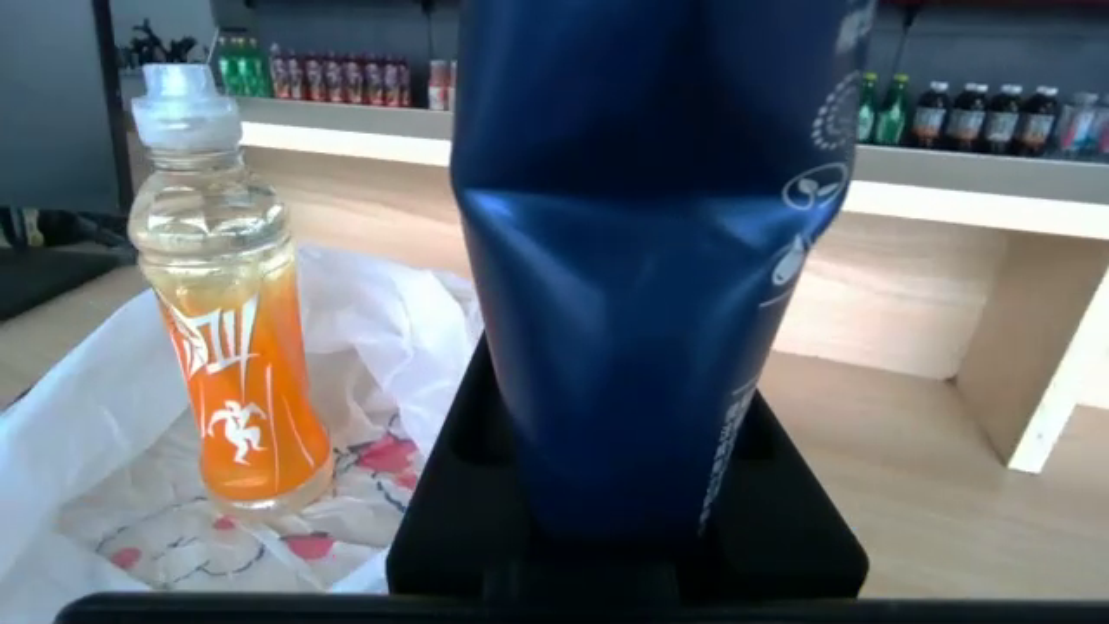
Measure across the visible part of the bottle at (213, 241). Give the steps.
Real size ≈ 23.4 cm
Edges: (160, 65), (295, 510)
Size in the image = √((295 - 160)² + (510 - 65)²) = 465 px
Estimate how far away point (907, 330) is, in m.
0.474
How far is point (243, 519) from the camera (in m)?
0.320
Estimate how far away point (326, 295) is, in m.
0.398
